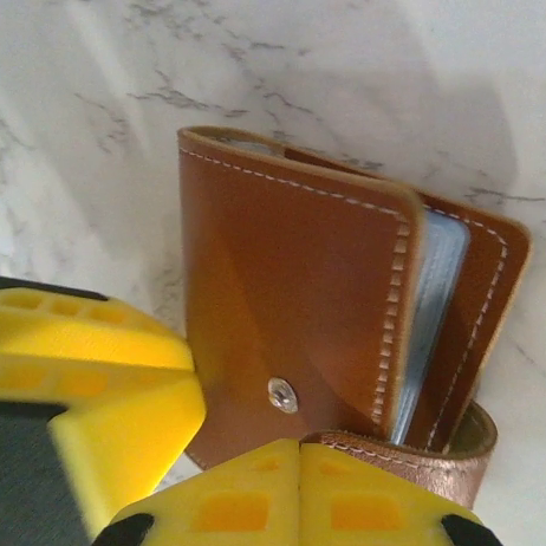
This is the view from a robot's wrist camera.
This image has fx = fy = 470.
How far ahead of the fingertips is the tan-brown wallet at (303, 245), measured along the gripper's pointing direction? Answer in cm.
1.6
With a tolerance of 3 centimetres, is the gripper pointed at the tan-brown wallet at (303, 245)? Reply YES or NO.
NO
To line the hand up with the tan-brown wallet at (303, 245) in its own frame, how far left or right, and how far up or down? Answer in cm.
0.1 to the right and 4.1 up
